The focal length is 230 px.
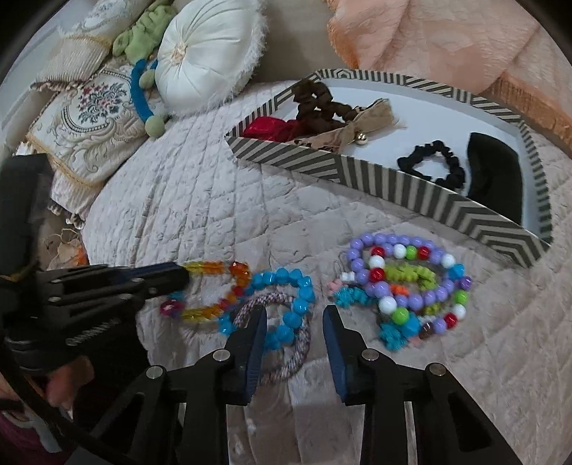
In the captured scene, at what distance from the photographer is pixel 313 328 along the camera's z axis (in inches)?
5.06

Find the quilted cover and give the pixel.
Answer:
(200, 214)

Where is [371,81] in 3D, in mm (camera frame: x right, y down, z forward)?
(130, -240, 276)

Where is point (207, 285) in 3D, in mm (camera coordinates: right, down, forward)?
(-63, 42, 170)

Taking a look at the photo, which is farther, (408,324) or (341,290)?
(341,290)

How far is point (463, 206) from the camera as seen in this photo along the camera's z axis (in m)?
0.114

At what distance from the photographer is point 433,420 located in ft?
0.127

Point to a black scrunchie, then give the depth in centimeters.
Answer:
(435, 163), 17.4 centimeters

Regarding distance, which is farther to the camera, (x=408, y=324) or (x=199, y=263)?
(x=199, y=263)

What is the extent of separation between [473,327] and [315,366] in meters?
0.104

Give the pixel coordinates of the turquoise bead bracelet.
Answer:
(300,306)

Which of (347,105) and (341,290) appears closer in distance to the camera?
(341,290)

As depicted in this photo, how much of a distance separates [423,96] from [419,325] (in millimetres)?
314

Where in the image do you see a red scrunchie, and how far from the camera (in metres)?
[266, 129], 0.238 metres

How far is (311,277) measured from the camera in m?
0.150

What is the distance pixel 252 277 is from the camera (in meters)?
0.160

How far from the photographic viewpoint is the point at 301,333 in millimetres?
127

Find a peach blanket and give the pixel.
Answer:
(453,38)

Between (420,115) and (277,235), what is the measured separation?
0.789 ft

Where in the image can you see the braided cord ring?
(288,346)

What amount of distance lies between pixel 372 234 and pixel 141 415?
0.166 metres

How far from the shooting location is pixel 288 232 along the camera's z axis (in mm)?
178

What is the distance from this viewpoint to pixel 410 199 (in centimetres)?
14.7
